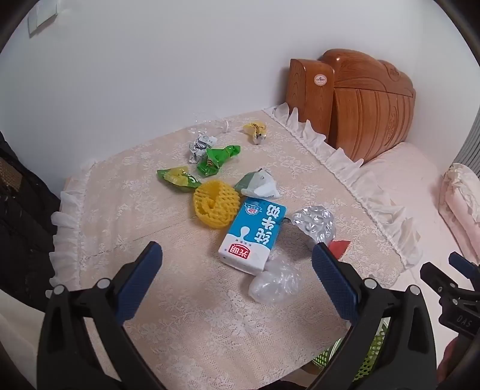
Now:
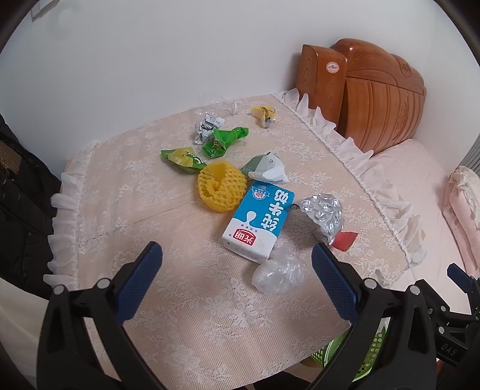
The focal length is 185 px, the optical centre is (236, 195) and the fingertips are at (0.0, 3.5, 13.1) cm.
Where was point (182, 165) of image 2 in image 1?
[178, 185]
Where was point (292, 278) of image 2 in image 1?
[287, 288]
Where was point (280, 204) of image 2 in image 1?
[272, 218]
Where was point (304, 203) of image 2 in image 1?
[295, 216]
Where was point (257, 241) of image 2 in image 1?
[252, 254]
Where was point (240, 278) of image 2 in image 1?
[238, 290]
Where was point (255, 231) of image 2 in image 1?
[249, 245]
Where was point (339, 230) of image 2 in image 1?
[331, 239]
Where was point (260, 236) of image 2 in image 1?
[254, 250]
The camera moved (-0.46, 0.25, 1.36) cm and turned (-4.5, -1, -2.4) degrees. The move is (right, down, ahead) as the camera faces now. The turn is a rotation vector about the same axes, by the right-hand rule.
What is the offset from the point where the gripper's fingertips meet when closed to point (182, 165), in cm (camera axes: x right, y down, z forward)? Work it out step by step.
In image 1: (178, 185)
Lens distortion: small
Corrected for the turn = (178, 185) rotated by (4.5, 1, 2.4) degrees = (182, 168)
Disparity in y = 168 - 165 = 3 px, too small to triangulate
Depth by eye: about 30.9 cm
Right of the camera: about -9.4 cm
Down from the camera: about -5.1 cm
From the fingertips = (right, down, depth) - fingertips = (-9.4, -5.1, 30.9) - (0.0, 3.5, 13.1) = (-9.4, -8.6, 17.8) cm
Is that point where the fingertips would close? no
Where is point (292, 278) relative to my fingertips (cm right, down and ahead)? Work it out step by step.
In image 1: (287, 288)
Lens distortion: too large to triangulate
Depth by eye: about 19.6 cm
Right of the camera: about 6.6 cm
Down from the camera: about 9.8 cm
From the fingertips = (right, down, depth) - fingertips = (6.6, 9.8, 19.6) - (0.0, 3.5, 13.1) = (6.6, 6.3, 6.5) cm
Is that point where the fingertips would close? no
